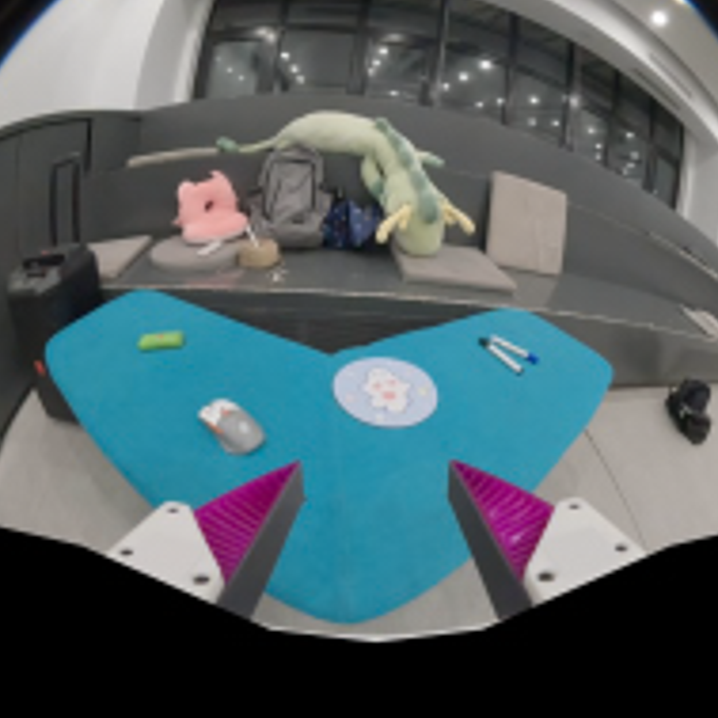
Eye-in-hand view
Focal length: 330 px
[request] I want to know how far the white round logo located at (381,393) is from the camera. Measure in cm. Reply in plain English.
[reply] Along the camera's viewing axis, the white round logo located at (381,393) is 61.8 centimeters out.
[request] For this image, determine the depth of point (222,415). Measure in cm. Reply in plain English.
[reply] In this image, the depth of point (222,415) is roughly 48.9 centimeters.
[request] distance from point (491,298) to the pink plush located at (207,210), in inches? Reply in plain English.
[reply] A string stretched from point (491,298) to the pink plush located at (207,210) would measure 48.4 inches.
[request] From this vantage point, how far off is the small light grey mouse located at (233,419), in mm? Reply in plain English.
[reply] From the lens, the small light grey mouse located at (233,419) is about 484 millimeters away.
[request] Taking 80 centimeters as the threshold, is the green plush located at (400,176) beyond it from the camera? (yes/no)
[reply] Yes.
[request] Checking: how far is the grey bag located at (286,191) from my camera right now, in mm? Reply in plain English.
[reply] The grey bag located at (286,191) is at a depth of 1190 millimeters.
